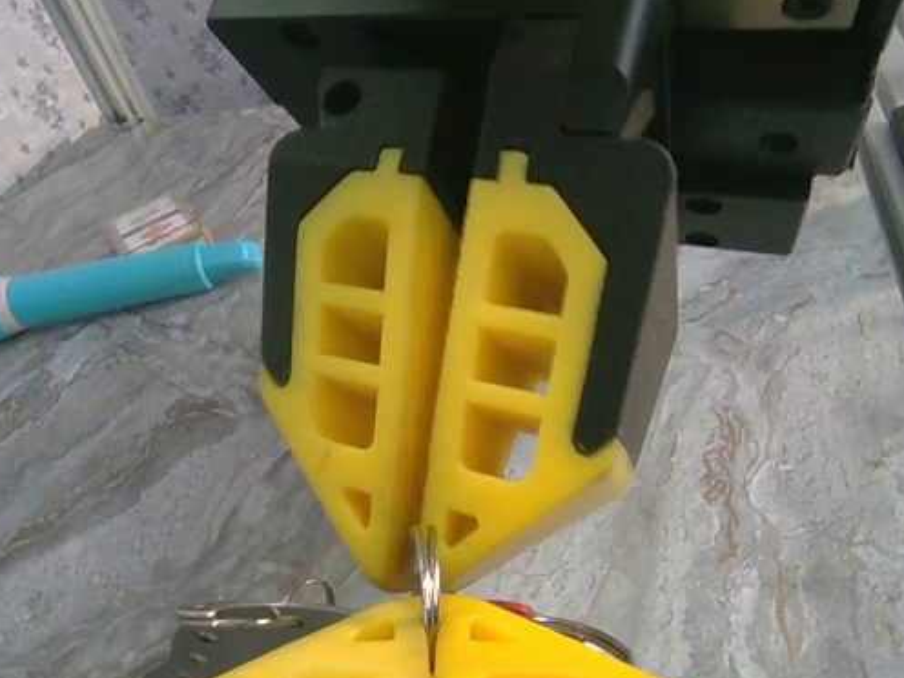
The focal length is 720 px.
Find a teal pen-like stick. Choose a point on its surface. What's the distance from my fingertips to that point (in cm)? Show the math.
Where the fingertips would meet: pixel (427, 640), depth ≈ 9.3 cm
Teal pen-like stick: pixel (79, 290), depth ≈ 46.5 cm
Ahead = object depth − fingertip depth = 46.5 − 9.3 = 37.2 cm
Right of the fingertips ≈ -22.2 cm
Down from the fingertips ≈ -8.8 cm
Total distance = √(ahead² + right² + down²) = √(37.2² + (-22.2)² + (-8.8)²) = 44.2 cm
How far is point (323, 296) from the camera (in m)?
0.106
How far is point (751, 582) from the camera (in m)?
0.257
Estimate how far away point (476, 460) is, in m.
0.103
